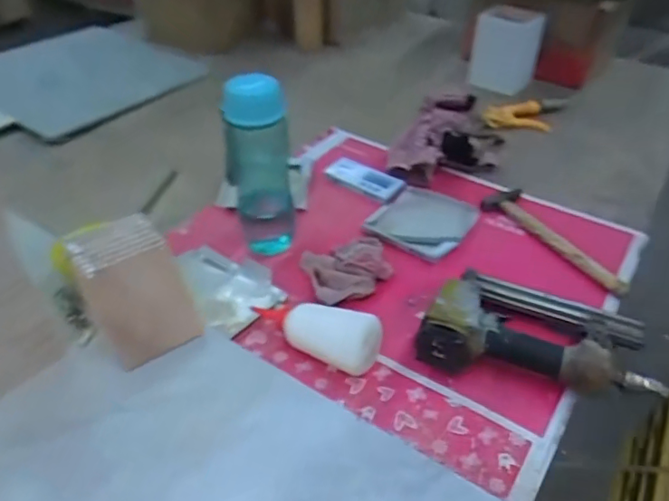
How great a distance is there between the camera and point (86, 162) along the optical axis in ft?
3.20

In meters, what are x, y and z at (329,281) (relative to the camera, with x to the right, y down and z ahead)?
(-0.005, 0.040, 0.690)

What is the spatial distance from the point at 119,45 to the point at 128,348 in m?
0.80

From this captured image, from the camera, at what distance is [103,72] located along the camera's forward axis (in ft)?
3.61

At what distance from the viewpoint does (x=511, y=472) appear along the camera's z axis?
505 mm

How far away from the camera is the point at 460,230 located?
0.78 m

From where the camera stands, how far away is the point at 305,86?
1140 mm

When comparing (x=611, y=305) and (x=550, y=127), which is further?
(x=550, y=127)

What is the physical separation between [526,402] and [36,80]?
103.4cm

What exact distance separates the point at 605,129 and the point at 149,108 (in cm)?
87.8

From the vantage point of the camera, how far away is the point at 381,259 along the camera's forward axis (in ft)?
2.35

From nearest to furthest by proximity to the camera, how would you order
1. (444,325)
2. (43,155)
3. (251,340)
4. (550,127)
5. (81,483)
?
(81,483)
(444,325)
(251,340)
(43,155)
(550,127)

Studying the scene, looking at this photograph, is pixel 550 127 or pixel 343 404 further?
pixel 550 127

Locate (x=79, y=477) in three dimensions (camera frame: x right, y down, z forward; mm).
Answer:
(-225, 201, 489)

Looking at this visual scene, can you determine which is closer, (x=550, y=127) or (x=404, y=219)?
(x=404, y=219)

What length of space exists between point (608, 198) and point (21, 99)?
1.08 m

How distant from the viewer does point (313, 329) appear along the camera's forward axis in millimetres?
594

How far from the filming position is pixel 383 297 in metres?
0.68

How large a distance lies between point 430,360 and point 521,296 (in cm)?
16.1

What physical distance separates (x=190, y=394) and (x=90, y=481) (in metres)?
0.11

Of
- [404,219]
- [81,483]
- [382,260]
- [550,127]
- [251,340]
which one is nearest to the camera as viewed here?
[81,483]

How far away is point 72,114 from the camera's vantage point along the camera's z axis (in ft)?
3.64

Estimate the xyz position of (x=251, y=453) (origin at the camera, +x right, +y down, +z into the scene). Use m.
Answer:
(-0.077, 0.188, 0.507)
